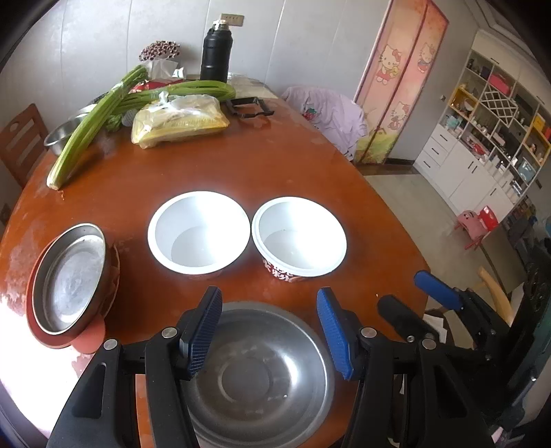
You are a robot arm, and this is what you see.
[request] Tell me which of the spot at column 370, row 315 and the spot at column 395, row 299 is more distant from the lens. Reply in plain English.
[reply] That's the spot at column 370, row 315.
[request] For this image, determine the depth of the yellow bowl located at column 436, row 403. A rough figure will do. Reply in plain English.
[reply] I can't answer that: there isn't a yellow bowl in the photo.
